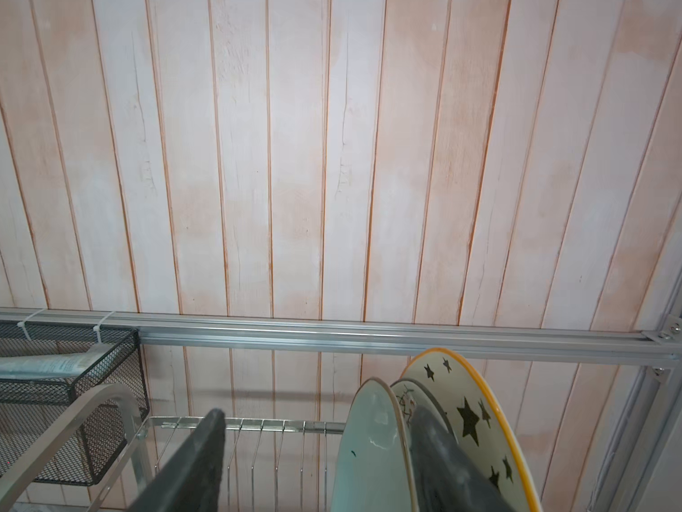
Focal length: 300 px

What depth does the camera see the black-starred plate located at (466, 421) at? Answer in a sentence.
From the viewpoint of this photo, the black-starred plate located at (466, 421) is 8.1 inches away.
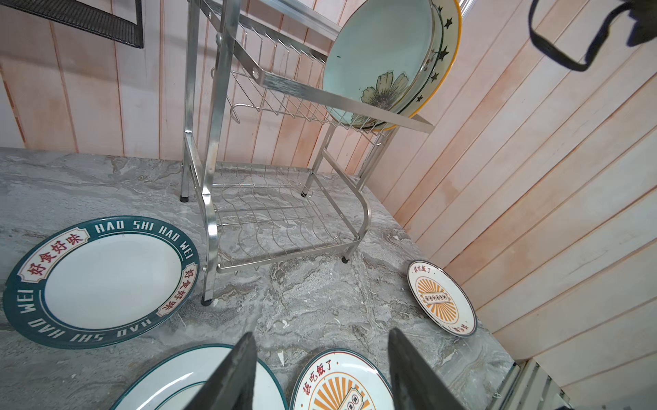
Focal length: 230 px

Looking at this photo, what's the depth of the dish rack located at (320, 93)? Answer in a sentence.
Relative to the camera, the dish rack located at (320, 93) sits at a depth of 8.5 inches.
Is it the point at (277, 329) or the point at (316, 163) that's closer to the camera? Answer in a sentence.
In the comparison between the point at (277, 329) and the point at (316, 163), the closer to the camera is the point at (277, 329).
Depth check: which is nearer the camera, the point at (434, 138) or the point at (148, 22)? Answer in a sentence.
Between the point at (434, 138) and the point at (148, 22), the one closer to the camera is the point at (148, 22).
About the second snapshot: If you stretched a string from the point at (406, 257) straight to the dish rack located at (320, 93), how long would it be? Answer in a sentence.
The dish rack located at (320, 93) lies at a distance from the point at (406, 257) of about 22.0 inches.
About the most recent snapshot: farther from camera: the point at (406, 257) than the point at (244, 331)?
yes
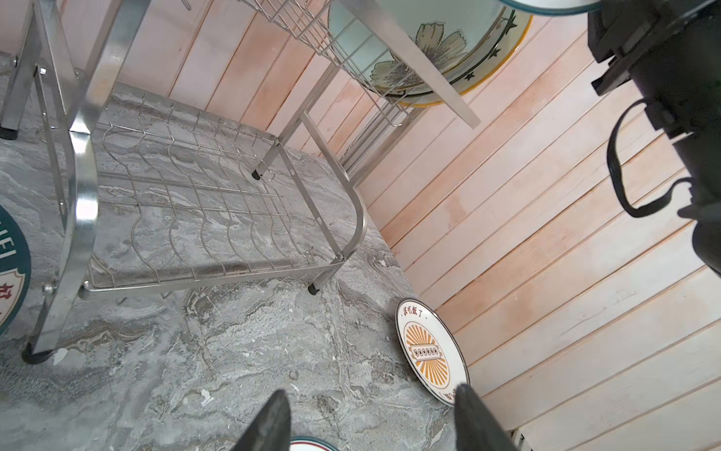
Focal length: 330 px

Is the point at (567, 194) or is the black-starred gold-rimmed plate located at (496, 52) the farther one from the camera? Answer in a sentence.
In this photo, of the point at (567, 194) and the black-starred gold-rimmed plate located at (496, 52), the more distant one is the point at (567, 194).
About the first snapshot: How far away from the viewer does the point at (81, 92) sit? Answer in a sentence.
Along the camera's viewing axis, the point at (81, 92) is 14.3 inches out.
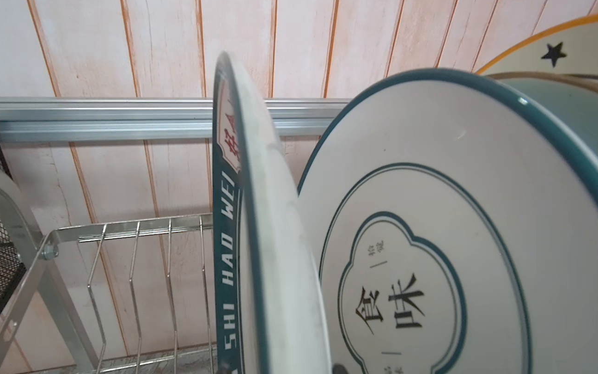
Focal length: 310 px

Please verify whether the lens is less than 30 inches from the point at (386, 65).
yes
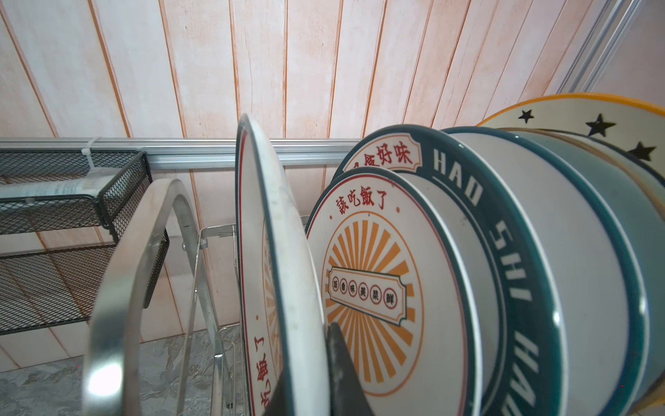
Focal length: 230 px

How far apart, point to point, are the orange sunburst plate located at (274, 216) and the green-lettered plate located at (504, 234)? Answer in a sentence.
The distance of the orange sunburst plate located at (274, 216) from the green-lettered plate located at (504, 234) is about 3.5 inches.
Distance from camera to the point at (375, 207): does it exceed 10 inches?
no
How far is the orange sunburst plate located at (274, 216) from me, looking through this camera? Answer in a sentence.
The distance between the camera and the orange sunburst plate located at (274, 216) comes out to 2.9 inches.
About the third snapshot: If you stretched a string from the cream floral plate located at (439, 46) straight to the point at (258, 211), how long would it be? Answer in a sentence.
Taking depth into account, the cream floral plate located at (439, 46) and the point at (258, 211) are 14.1 inches apart.
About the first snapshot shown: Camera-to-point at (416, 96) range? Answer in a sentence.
The scene depth at the point at (416, 96) is 15.0 inches.
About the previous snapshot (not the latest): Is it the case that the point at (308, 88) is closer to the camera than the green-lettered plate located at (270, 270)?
no
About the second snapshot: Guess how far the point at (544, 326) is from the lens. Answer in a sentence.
The camera is separated from the point at (544, 326) by 22.1 inches.
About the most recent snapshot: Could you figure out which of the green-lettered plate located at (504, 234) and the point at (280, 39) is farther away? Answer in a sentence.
Comparing the point at (280, 39) and the green-lettered plate located at (504, 234), the more distant object is the point at (280, 39).
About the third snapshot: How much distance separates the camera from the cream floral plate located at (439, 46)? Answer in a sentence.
The camera is separated from the cream floral plate located at (439, 46) by 11.7 inches.
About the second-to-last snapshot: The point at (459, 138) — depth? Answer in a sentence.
Relative to the camera, the point at (459, 138) sits at a depth of 4.5 inches.
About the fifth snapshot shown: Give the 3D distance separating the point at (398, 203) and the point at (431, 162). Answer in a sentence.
Going straight from the point at (398, 203) to the point at (431, 162) covers 1.1 inches.
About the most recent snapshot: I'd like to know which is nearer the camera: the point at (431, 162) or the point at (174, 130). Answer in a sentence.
The point at (431, 162) and the point at (174, 130) differ in depth, and the closer of them is the point at (431, 162).
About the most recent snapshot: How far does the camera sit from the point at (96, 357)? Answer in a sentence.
The point at (96, 357) sits 3.1 inches from the camera.
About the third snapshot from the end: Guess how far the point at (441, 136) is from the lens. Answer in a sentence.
In camera coordinates, the point at (441, 136) has a depth of 31.2 inches.
